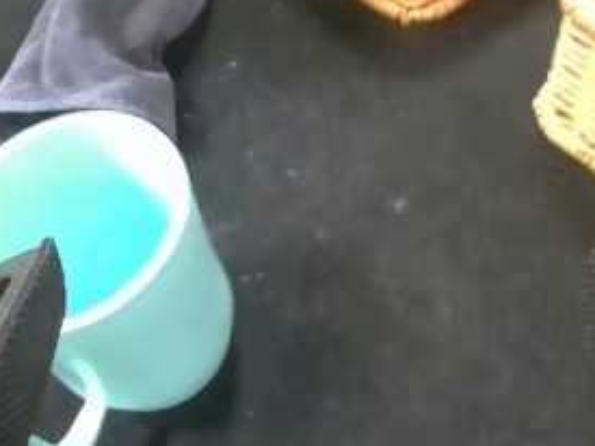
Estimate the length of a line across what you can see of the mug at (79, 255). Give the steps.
Physical span ≈ 10.9 cm
Opposite edges: (19, 132), (156, 410)
Span in the image = √((156 − 19)² + (410 − 132)²) = 310 px
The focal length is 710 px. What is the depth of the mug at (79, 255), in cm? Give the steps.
Distance from the camera = focal length × physical span ÷ span in the image = 710 × 10.9 ÷ 310 = 25.0 cm
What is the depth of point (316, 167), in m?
0.320
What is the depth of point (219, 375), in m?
0.284
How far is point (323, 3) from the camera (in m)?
0.367
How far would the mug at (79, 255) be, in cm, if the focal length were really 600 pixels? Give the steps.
Distance from the camera = focal length × physical span ÷ span in the image = 600 × 10.9 ÷ 310 = 21.1 cm
